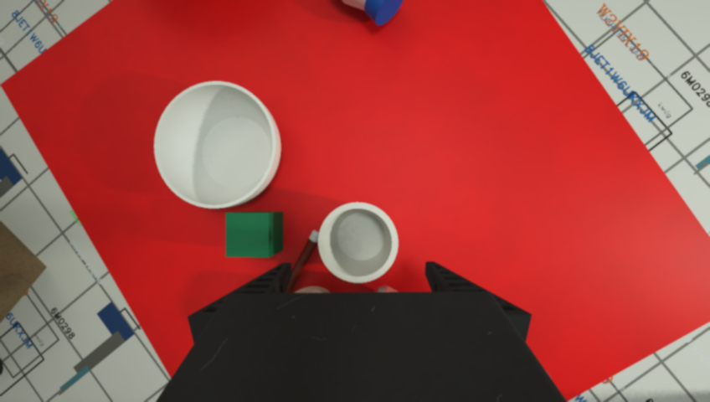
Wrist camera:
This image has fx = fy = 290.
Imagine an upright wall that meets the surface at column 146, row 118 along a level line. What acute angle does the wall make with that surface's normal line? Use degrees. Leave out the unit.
0
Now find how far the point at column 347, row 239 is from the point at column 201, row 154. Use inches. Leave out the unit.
6
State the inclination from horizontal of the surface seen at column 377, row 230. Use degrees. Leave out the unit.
0
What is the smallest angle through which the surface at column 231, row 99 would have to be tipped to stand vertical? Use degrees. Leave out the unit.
25
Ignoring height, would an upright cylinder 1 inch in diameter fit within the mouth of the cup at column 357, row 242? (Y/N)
Y
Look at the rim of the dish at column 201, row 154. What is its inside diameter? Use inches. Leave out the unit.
4
